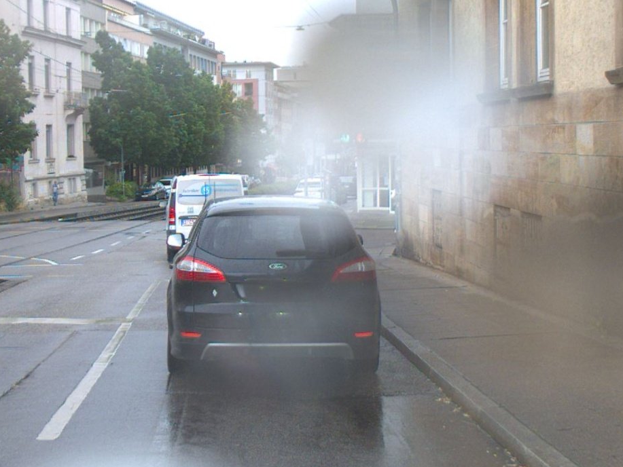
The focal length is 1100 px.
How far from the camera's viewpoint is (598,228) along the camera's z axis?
36.0ft

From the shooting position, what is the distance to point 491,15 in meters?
15.1

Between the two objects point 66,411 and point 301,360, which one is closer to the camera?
point 66,411

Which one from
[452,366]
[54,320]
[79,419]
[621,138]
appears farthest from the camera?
[54,320]

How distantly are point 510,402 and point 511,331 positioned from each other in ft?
11.0

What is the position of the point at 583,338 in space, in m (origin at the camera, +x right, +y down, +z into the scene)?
(2.46, 0.91, 10.15)

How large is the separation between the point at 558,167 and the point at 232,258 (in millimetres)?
5078

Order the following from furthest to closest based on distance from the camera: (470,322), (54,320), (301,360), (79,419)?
1. (54,320)
2. (470,322)
3. (301,360)
4. (79,419)

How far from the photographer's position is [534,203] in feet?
43.2

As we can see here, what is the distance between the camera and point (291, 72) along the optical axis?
75.0ft

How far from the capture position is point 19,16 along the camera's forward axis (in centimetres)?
6856

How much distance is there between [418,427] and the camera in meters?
8.31

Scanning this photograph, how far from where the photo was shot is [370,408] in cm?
833

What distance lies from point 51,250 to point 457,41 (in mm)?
16391

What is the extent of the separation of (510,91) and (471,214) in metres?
3.09

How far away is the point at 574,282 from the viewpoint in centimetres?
1174

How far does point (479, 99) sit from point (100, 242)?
19535 millimetres

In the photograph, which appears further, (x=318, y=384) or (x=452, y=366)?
(x=452, y=366)

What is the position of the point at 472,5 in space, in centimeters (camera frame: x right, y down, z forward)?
(236, -321, 1614)

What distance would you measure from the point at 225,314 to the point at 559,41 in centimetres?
552

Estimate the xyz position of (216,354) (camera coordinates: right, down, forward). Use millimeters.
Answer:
(-726, 882, 8403)

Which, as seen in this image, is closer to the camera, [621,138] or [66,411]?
[66,411]

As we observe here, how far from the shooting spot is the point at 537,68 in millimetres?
13404
